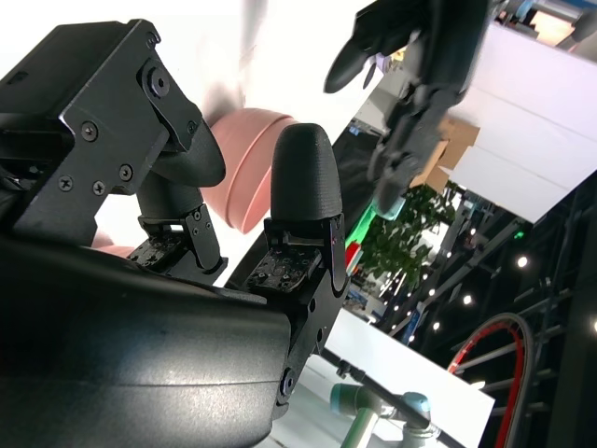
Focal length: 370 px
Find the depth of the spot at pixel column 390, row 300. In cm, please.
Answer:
The depth is 560.6 cm.
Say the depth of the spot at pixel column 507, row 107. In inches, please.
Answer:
Maybe 77.4 in.
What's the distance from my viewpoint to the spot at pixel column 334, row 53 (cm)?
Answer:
Approximately 55.0 cm.
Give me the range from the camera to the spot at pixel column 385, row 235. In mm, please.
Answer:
Roughly 3840 mm from the viewpoint.
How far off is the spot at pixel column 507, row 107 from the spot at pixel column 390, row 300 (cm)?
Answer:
Roughly 405.0 cm in a straight line.
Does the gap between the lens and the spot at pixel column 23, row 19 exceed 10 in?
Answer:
no
